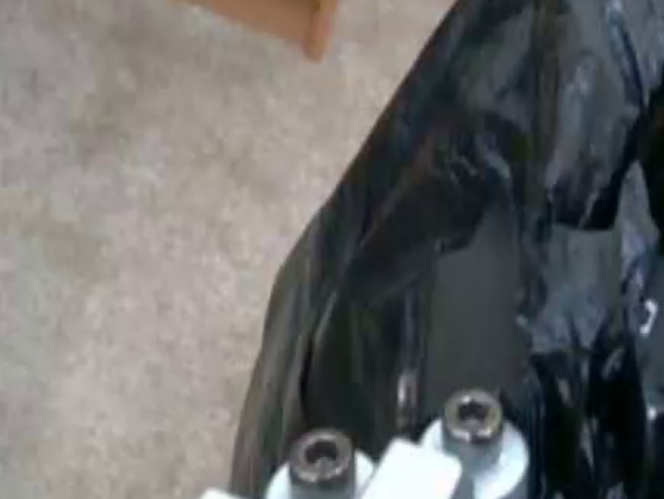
Question: Depth of point <14, 295> from the viewer?
[a] 332 mm
[b] 589 mm
Answer: [b] 589 mm

Question: I'd like to know the distance between point <322, 171> and point <78, 360>.
[a] 266 mm
[b] 126 mm
[c] 561 mm
Answer: [a] 266 mm

Question: Quick one: point <322, 171> nearer the lens than point <598, 256>?
[a] Yes
[b] No
Answer: [b] No

Question: Along the viewing direction, how far away is point <561, 482>?
[a] 26 mm
[b] 94 mm
[c] 49 mm
[d] 13 mm
Answer: [b] 94 mm

Question: What depth does the camera see point <78, 360> at?
[a] 184 mm
[b] 571 mm
[c] 324 mm
Answer: [b] 571 mm

Question: From this vantage point, how far off is point <479, 189>?
[a] 113 mm
[b] 374 mm
[c] 206 mm
Answer: [a] 113 mm

Question: i need the depth for point <158, 82>
[a] 1310 mm
[b] 2277 mm
[c] 3956 mm
[d] 754 mm
Answer: [d] 754 mm

